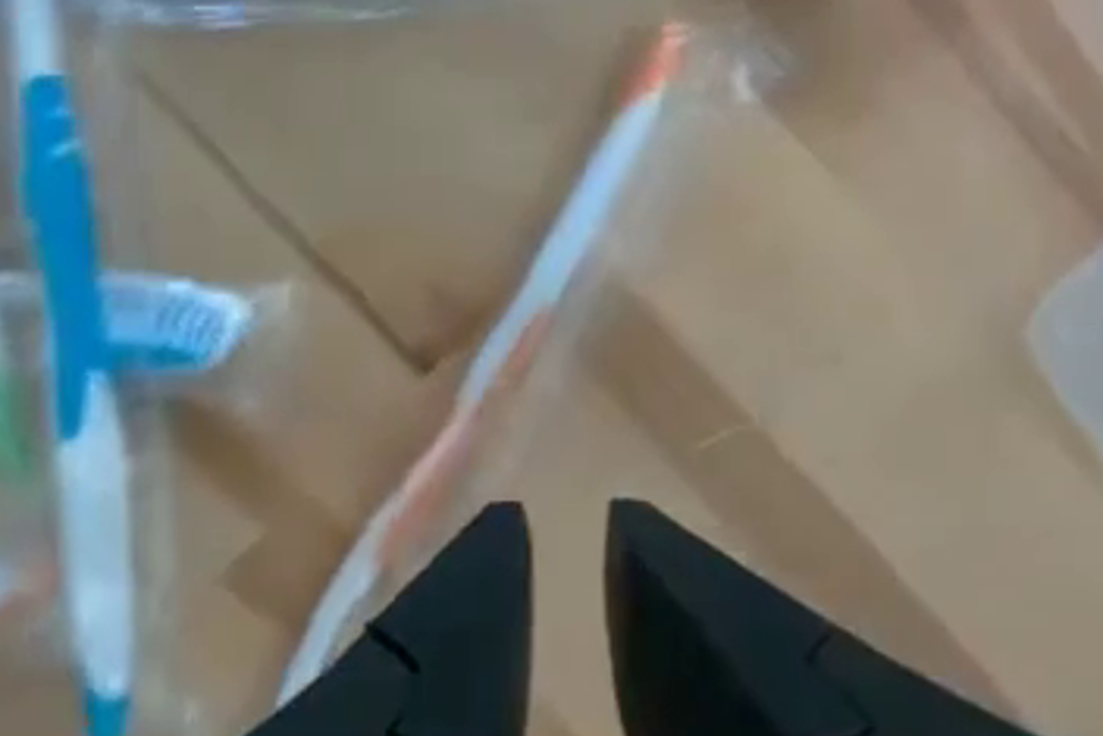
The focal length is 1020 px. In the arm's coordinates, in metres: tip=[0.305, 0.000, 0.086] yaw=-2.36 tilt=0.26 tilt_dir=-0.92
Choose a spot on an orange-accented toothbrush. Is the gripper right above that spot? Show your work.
Orange-accented toothbrush: pixel (496, 361)
Going straight down, the gripper lands at: (527, 427)
Offset right in the picture ≈ -0.006 m
Offset up in the picture ≈ 0.013 m
Picture right, in the arm's axes = (cos(yaw), sin(yaw)) = (cos(-2.36), sin(-2.36)) = (-0.710, -0.704)
Picture up, in the arm's axes = (-sin(yaw), cos(yaw)) = (0.704, -0.710)
Move = offset right × picture right + offset up × picture up = -0.006 × (-0.710, -0.704) + 0.013 × (0.704, -0.710) = (0.013, -0.005) m
Goal = tip + move = (0.305, 0.000) + (0.013, -0.005) = (0.318, -0.005) m
Length of the move = √(0.013² + (-0.005)²) = 0.014 m
Lined up (within 0.02 m)? 0.014 < 0.02, so yes
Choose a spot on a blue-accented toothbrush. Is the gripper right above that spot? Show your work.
Blue-accented toothbrush: pixel (57, 233)
Going straight down, the gripper lands at: (527, 427)
Offset right in the picture ≈ -0.081 m
Offset up in the picture ≈ 0.036 m
Picture right, in the arm's axes = (cos(yaw), sin(yaw)) = (cos(-2.36), sin(-2.36)) = (-0.710, -0.704)
Picture up, in the arm's axes = (-sin(yaw), cos(yaw)) = (0.704, -0.710)
Move = offset right × picture right + offset up × picture up = -0.081 × (-0.710, -0.704) + 0.036 × (0.704, -0.710) = (0.083, 0.031) m
Goal = tip + move = (0.305, 0.000) + (0.083, 0.031) = (0.388, 0.031) m
Length of the move = √(0.083² + 0.031²) = 0.089 m
Lined up (within 0.02 m)? 0.089 ≥ 0.02, so no
